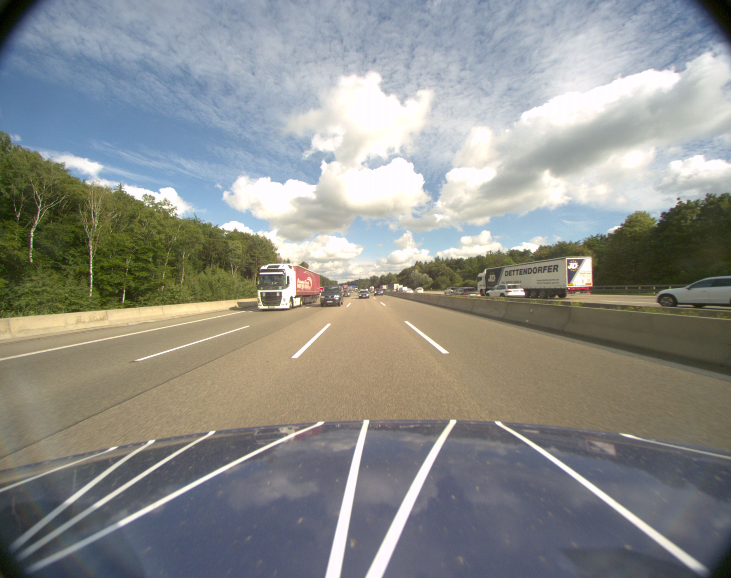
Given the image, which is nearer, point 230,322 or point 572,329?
point 572,329

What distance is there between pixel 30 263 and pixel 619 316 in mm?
45606

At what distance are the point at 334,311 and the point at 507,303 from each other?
468 inches

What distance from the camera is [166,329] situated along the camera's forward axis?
12.3 m

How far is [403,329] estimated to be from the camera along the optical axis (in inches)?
404

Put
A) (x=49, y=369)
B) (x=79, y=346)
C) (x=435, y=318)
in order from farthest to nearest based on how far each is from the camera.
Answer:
1. (x=435, y=318)
2. (x=79, y=346)
3. (x=49, y=369)

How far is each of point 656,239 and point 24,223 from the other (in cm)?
7265

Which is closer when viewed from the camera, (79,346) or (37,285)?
(79,346)

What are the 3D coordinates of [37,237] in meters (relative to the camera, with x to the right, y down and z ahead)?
(-35.04, -5.77, 27.34)

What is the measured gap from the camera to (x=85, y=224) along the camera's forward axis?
2890cm

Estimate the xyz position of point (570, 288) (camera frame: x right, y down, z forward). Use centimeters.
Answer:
(1860, -30, 2347)

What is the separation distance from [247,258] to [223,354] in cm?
8020

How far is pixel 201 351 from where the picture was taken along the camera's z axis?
7.44 metres

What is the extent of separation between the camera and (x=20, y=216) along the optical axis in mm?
27938

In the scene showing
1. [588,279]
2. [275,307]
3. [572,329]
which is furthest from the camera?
[588,279]

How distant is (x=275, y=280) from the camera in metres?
22.5

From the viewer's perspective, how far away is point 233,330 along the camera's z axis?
11.2 m

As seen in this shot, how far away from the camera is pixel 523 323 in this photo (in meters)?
9.92

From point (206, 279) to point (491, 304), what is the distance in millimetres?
53923

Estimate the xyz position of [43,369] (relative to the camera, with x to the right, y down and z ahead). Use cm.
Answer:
(-772, 184, 612)

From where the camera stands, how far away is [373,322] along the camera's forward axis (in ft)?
41.2

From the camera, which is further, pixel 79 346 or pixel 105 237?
pixel 105 237

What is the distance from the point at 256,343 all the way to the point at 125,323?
10.7m
